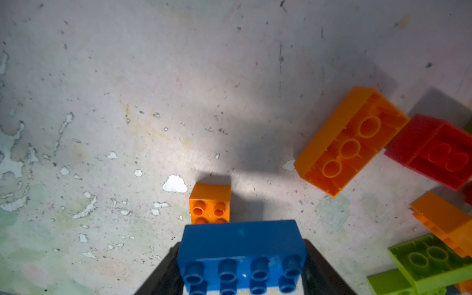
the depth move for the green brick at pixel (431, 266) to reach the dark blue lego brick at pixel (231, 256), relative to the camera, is closer
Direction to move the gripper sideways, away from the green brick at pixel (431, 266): left.
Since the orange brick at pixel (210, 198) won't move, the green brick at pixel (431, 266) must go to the left in the image to meet it.
